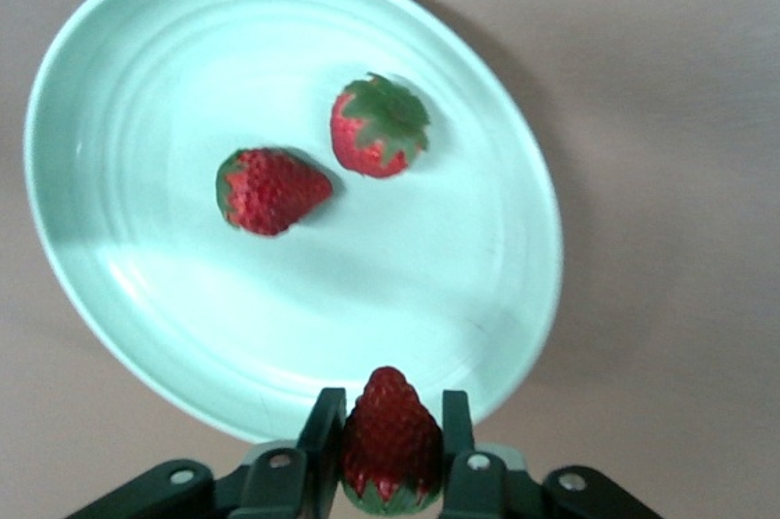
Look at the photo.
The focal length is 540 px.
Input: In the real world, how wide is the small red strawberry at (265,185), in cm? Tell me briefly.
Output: It's about 3.3 cm across.
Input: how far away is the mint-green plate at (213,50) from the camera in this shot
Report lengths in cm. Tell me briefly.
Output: About 18.2 cm from the camera.
